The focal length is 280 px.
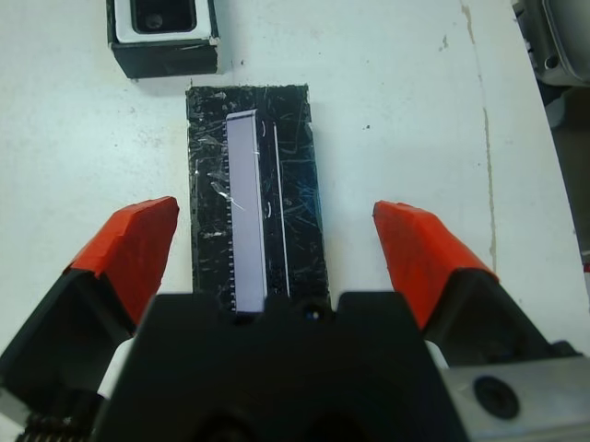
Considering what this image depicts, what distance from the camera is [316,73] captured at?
0.517 ft

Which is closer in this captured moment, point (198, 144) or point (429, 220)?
point (429, 220)

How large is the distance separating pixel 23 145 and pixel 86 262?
11.8 centimetres

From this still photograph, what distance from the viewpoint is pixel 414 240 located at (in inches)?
3.58

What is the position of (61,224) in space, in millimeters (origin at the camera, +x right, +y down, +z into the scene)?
(-106, -4, 135)

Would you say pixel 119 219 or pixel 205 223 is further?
pixel 205 223

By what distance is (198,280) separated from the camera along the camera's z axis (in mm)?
110

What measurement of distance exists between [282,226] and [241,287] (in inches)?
1.16

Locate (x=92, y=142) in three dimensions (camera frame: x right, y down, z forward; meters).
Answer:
(-0.095, -0.046, 0.143)

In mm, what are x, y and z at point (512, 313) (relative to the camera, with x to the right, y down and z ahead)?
(52, 18, 60)

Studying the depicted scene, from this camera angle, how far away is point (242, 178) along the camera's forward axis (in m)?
0.117

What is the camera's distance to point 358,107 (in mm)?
156

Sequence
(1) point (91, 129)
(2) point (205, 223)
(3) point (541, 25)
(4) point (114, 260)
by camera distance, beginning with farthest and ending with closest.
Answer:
1. (3) point (541, 25)
2. (1) point (91, 129)
3. (2) point (205, 223)
4. (4) point (114, 260)

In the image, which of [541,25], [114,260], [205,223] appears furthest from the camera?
[541,25]

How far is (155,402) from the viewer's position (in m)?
0.042

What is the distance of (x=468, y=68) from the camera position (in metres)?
0.166

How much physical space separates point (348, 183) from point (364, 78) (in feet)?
0.211

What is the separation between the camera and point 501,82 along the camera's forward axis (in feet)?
0.545

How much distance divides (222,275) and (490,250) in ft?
0.470

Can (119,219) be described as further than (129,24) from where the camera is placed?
No

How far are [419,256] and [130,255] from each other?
8.9cm

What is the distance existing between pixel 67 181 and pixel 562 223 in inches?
10.66

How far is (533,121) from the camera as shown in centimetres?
16.4
